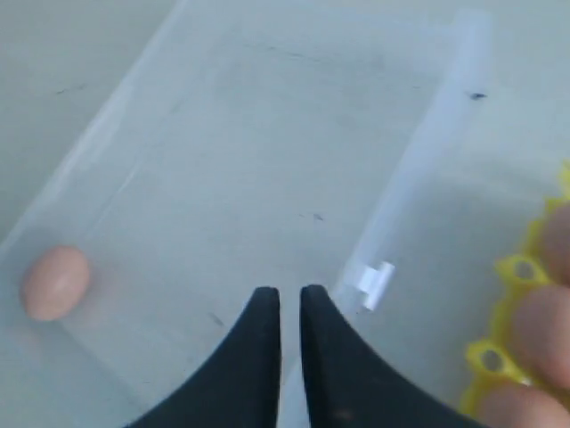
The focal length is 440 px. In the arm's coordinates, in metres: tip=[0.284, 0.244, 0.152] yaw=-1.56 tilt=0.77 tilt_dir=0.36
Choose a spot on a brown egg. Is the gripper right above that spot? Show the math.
Brown egg: pixel (56, 283)
Where the gripper would land: (368, 343)
Gap right in the image ≈ -0.206 m
Gap up in the image ≈ 0.039 m
Image right, in the arm's axes = (cos(yaw), sin(yaw)) = (cos(-1.56), sin(-1.56)) = (0.011, -1.000)
Image up, in the arm's axes = (-sin(yaw), cos(yaw)) = (1.000, 0.011)
Move = gap right * image right + gap up * image up = -0.206 * (0.011, -1.000) + 0.039 * (1.000, 0.011) = (0.037, 0.206) m
New position = tip + move = (0.284, 0.244) + (0.037, 0.206) = (0.321, 0.450) m
Length of the move = sqrt(0.037^2 + 0.206^2) = 0.209 m
Lined up (within 0.02 m)? 0.209 >= 0.02, so no
